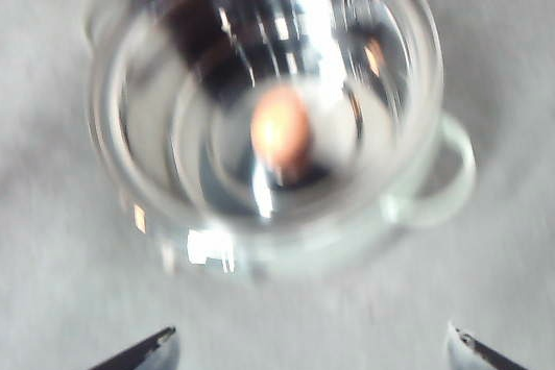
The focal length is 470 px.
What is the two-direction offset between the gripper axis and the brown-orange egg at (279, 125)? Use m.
left 0.033 and up 0.028
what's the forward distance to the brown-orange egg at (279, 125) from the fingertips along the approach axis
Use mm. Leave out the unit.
270
